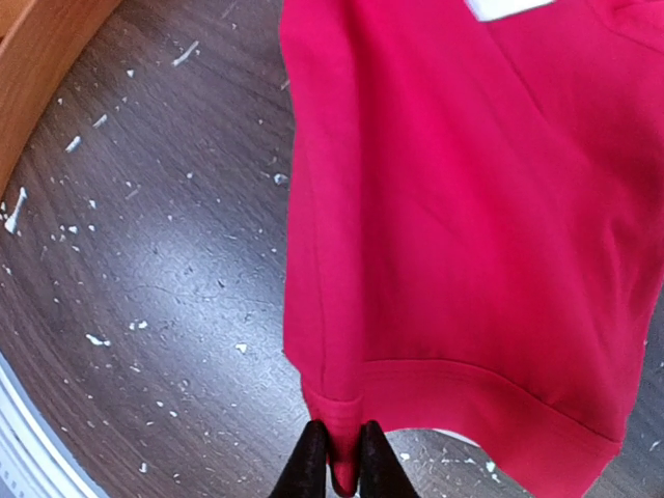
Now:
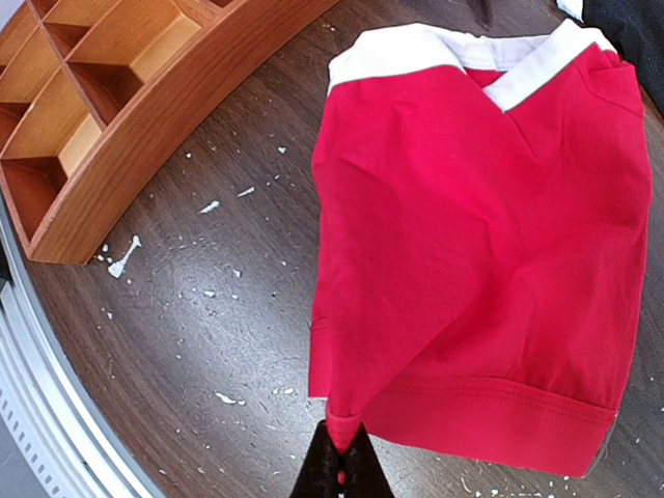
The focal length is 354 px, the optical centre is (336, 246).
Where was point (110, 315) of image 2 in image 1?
[8, 271]
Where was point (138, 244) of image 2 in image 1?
[25, 196]
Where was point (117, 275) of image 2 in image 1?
[12, 230]
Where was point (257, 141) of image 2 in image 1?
[112, 71]
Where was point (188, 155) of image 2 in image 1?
[59, 100]
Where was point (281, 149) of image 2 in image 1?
[130, 73]
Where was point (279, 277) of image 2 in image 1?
[125, 199]
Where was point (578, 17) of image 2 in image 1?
out of view
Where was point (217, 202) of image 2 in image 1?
[78, 138]
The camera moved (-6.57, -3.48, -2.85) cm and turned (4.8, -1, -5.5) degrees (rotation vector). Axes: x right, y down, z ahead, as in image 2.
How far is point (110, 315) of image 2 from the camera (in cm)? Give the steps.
Match in image 1: (8, 271)
Lens distortion: too large to triangulate
Depth by eye ≈ 18.8 cm
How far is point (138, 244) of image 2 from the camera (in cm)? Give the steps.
Match in image 1: (25, 196)
Lens distortion: too large to triangulate
Depth by eye ≈ 18.9 cm
